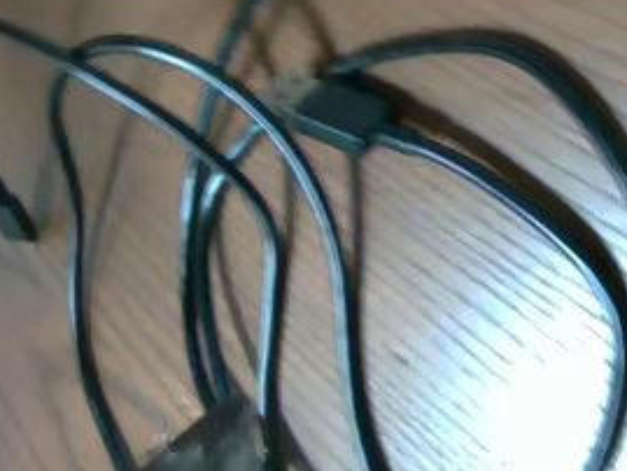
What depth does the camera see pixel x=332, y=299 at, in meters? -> Approx. 0.199 meters.
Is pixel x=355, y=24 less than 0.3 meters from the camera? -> Yep.
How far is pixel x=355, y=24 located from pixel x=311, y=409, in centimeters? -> Approx. 10.3 centimeters.
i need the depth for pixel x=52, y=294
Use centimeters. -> Approx. 29.7 centimeters.
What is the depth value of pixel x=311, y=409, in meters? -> Approx. 0.211 meters.
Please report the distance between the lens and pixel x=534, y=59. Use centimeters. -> Approx. 14.7 centimeters.
